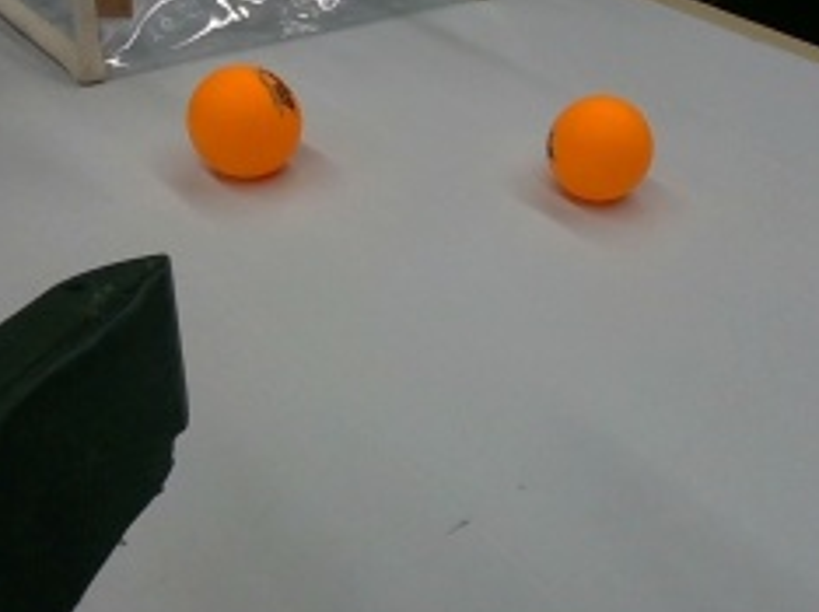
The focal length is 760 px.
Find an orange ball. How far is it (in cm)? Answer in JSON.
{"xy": [243, 106], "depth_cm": 25.9}
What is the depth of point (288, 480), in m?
0.180
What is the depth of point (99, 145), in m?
0.287
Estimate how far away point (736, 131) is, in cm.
36.5
